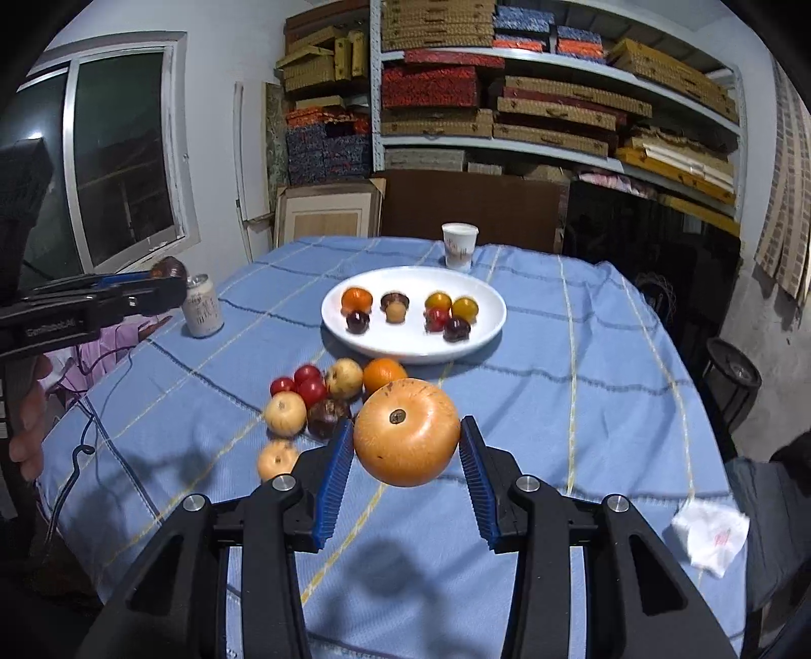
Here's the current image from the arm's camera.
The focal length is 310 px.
Prompt: The large orange-tan fruit near <406, 426> stays put; to reach it, must the red tomato near <310, 390> move farther from the camera or closer to it?
(1) closer
(2) farther
Response: (1)

Prompt: In the robot's view, is the large orange-tan fruit near <406, 426> wider than 8 centimeters?
(1) Yes
(2) No
Response: (2)

Prompt: Taking the orange near <381, 371> as the reference, is the large orange-tan fruit near <406, 426> farther or closer from the camera's point of view?
(1) farther
(2) closer
Response: (2)

